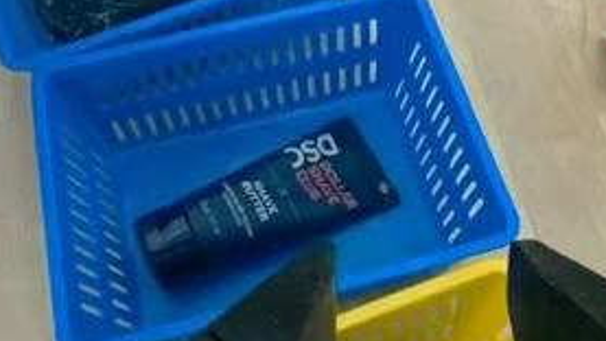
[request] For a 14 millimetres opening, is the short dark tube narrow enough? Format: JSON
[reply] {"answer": false}
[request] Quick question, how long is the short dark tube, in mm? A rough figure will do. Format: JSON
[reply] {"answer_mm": 100}
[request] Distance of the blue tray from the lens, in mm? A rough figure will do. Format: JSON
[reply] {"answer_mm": 311}
